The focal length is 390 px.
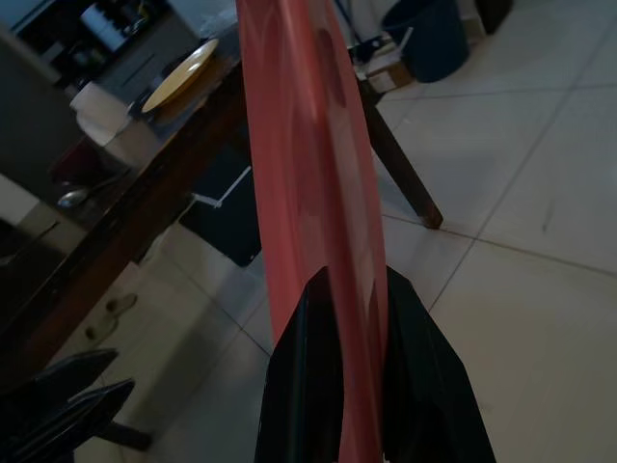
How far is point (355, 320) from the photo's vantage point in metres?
0.068

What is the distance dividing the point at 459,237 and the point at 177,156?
0.717 metres

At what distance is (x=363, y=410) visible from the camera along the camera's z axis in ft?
0.225

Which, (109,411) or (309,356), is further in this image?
(109,411)

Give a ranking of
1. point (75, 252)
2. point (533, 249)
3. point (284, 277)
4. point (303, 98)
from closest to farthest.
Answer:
point (303, 98)
point (284, 277)
point (75, 252)
point (533, 249)

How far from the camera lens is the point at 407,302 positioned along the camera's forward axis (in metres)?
0.080

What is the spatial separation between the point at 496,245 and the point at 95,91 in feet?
3.204

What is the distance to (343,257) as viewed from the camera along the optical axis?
2.64 inches

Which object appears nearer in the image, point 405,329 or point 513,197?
point 405,329

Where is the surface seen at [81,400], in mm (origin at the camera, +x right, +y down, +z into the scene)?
(-143, 109, 247)

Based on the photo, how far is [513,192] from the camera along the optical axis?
980 mm

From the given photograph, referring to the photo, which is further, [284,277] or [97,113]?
[97,113]

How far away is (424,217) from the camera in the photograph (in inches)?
40.43

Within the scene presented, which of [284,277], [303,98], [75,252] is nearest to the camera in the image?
[303,98]

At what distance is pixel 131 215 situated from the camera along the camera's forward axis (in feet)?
1.809

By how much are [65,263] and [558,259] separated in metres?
0.891

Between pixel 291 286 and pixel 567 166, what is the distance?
3.259 ft

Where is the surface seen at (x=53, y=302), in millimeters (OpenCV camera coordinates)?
(-329, 97, 506)

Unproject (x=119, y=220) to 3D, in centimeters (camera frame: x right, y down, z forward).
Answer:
(-26.2, -1.0, 54.2)

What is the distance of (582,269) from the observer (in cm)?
78.1

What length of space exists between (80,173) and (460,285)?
850mm

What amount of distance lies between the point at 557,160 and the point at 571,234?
0.230 metres

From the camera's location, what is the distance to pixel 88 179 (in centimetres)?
78.5
